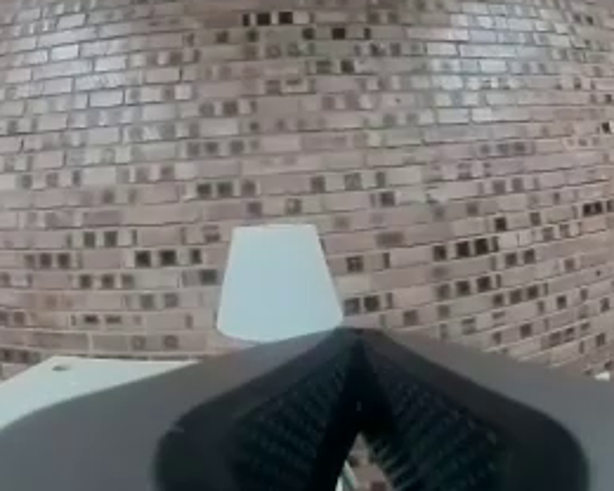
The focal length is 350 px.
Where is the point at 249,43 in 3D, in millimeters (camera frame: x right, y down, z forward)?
(-194, -611, 976)

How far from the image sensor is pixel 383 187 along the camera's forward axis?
1.017m

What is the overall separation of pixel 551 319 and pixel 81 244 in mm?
1499

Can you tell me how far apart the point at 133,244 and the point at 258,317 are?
0.627 metres

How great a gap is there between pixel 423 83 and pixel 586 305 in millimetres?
982

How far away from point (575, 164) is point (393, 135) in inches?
27.66

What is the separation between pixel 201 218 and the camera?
1.005 meters

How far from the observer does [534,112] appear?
3.351ft

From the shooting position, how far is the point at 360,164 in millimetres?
1010

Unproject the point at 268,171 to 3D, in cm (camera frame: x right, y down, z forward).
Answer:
(-11.4, -20.9, 100.2)

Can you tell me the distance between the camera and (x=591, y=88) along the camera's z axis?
1026 mm

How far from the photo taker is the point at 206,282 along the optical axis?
101.7 centimetres

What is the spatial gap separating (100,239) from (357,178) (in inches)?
30.50

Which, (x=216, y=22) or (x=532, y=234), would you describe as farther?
(x=532, y=234)

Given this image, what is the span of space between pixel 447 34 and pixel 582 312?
1.104 metres

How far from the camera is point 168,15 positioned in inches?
37.81

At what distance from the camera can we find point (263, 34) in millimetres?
976

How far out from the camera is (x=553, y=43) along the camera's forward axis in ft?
3.311

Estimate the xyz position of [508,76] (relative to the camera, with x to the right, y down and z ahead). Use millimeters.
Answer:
(702, -562, 1011)
